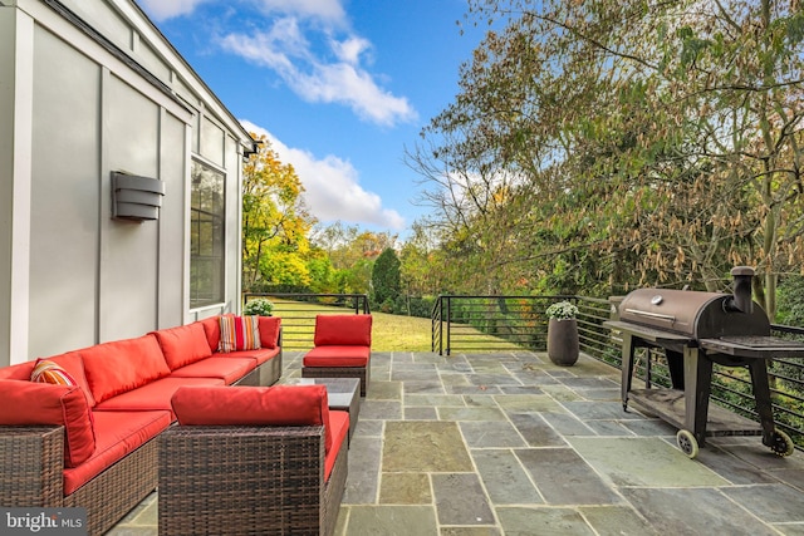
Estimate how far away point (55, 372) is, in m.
2.066
